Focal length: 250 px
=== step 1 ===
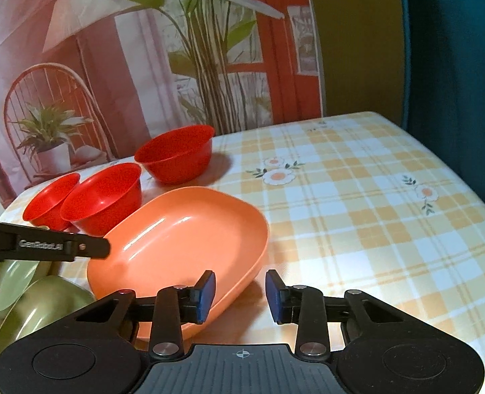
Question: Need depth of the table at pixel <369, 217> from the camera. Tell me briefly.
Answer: I'd say 22 cm.

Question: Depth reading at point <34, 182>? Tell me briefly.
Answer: Looks like 65 cm.

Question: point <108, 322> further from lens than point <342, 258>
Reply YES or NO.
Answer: NO

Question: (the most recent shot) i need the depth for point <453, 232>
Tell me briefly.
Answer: Point <453, 232> sits about 18 cm away.

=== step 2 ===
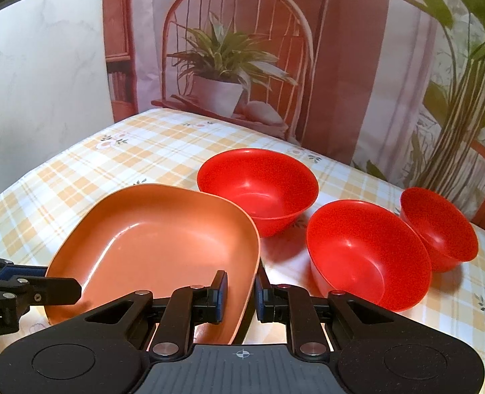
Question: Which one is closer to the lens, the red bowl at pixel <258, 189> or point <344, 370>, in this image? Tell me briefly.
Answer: The nearer one is point <344, 370>.

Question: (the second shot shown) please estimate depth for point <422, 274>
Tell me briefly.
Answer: Its depth is about 16 cm.

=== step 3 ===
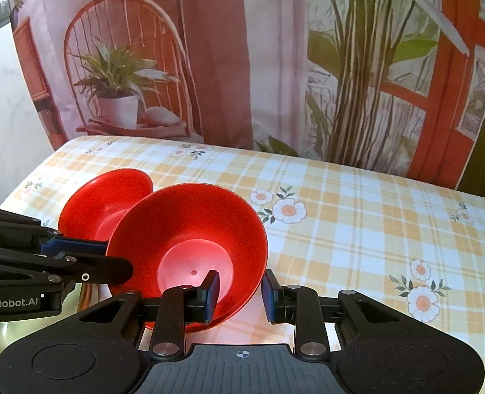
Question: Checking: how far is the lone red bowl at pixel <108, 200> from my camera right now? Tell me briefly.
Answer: It's about 28 cm away.

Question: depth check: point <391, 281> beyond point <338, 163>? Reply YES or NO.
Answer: NO

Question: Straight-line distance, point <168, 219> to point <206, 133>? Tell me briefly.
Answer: Best guess: 36 cm.

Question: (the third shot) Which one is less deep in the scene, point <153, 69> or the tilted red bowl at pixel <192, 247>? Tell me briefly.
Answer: The tilted red bowl at pixel <192, 247>, by the look of it.

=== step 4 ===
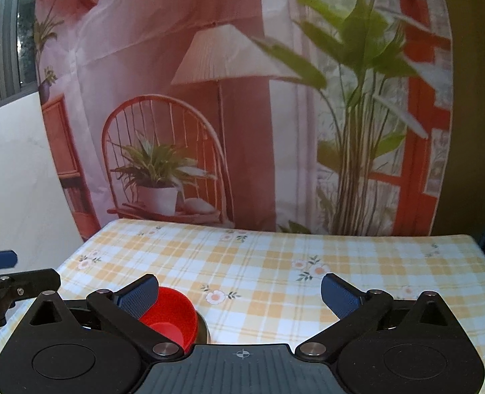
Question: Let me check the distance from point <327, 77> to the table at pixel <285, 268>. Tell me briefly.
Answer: Straight line: 37 cm.

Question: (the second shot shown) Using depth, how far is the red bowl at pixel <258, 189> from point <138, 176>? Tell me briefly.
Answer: 17 cm

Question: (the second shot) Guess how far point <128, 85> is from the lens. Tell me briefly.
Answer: Looks like 72 cm.

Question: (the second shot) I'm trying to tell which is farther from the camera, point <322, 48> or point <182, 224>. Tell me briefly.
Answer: Point <322, 48> is more distant.

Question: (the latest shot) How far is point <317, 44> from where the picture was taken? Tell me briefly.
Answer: I'd estimate 41 cm.

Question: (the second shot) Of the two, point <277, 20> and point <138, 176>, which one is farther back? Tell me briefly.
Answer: My answer is point <277, 20>.

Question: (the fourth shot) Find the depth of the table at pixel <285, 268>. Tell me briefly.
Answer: Depth: 43 cm.

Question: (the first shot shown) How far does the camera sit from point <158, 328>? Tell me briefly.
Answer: Looks like 6 cm.

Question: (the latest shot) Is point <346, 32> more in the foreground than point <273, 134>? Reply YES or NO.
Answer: YES

